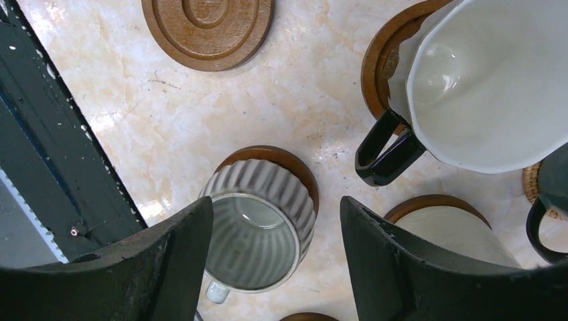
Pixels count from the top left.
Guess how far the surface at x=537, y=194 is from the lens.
24.9 cm.
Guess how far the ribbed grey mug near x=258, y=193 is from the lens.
20.0 cm.
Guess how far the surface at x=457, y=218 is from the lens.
24.0 cm.
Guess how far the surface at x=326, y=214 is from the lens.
29.0 cm.
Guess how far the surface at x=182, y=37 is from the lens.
24.3 cm.
